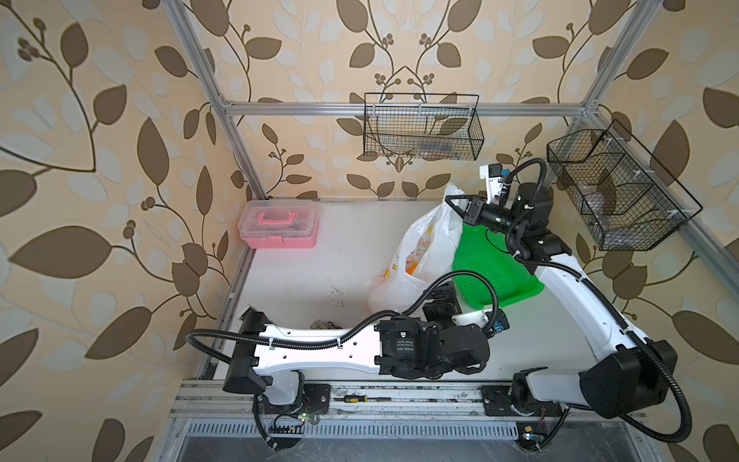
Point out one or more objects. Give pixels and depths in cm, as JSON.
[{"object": "side black wire basket", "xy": [627, 200], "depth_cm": 74.6}]
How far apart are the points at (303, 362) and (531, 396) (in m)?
0.54
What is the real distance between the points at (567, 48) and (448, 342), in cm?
91.0
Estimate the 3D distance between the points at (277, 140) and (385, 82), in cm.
45.2
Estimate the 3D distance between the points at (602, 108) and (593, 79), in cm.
9.4
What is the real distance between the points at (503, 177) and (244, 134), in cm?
90.1
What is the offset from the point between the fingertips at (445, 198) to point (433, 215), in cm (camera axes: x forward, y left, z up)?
1.5, 2.7, -4.2
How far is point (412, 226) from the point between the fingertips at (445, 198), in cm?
10.8
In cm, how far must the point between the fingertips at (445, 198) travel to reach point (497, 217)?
13.9
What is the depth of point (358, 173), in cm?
116.4
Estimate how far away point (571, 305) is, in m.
0.48
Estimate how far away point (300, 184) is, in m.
1.21
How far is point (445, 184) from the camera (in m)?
1.21
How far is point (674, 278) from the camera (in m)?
0.67
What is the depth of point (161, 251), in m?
0.71
